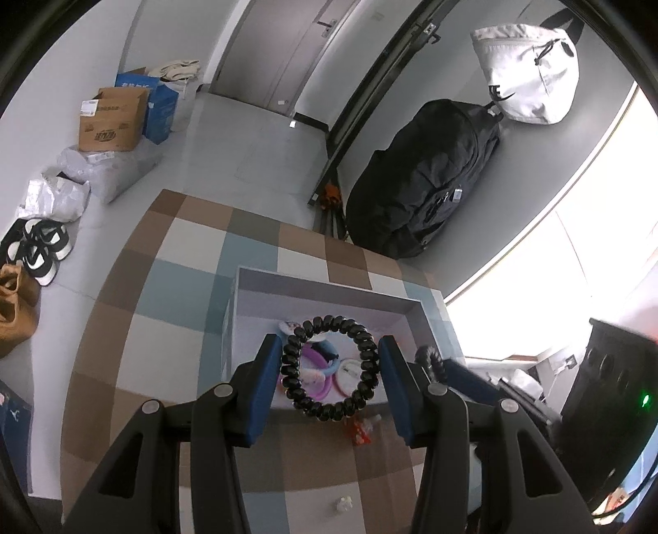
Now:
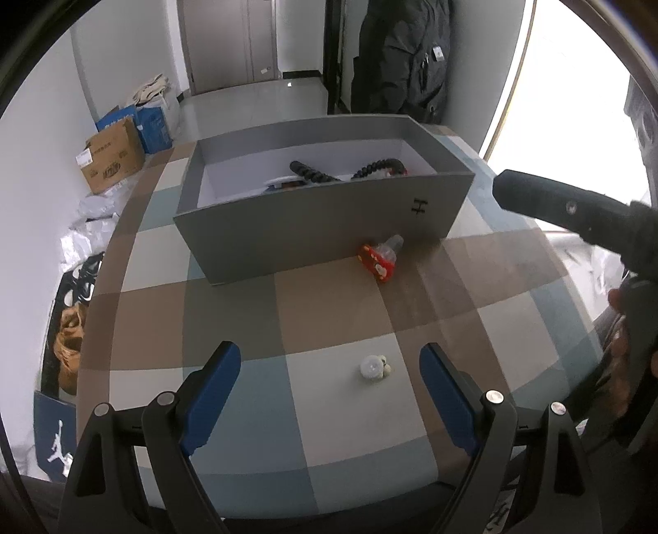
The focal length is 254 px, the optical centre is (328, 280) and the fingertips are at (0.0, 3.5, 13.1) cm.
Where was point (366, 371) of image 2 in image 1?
[340, 509]
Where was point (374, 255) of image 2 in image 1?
[359, 430]
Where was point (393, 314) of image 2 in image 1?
[359, 467]
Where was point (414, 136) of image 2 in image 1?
[413, 313]
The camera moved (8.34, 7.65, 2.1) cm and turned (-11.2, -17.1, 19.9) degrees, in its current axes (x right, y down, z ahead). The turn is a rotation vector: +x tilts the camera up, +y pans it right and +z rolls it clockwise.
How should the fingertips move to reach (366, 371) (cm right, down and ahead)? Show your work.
Match in image 1: (340, 509)
Lens distortion: too large to triangulate
Depth ≈ 12.1 cm
Right of the camera ≈ 1.9 cm
Down from the camera ≈ 4.6 cm
From the fingertips = (right, down, depth) - fingertips = (1.9, 4.6, 12.1) - (0.0, 3.5, 13.1) = (1.9, 1.1, -1.0) cm
Would the fingertips close on that exact spot? yes
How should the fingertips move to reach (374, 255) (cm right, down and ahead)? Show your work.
Match in image 1: (359, 430)
Lens distortion: too large to triangulate
Depth ≈ 15.4 cm
Right of the camera = (x - centre x) × depth / focal length = (374 - 328) × 15.4 / 254 = 2.8 cm
Down from the camera = (y - centre y) × depth / focal length = (255 - 280) × 15.4 / 254 = -1.5 cm
From the fingertips = (right, down, depth) - fingertips = (2.8, -1.5, 15.4) - (0.0, 3.5, 13.1) = (2.8, -5.0, 2.3) cm
Would the fingertips close on that exact spot? no
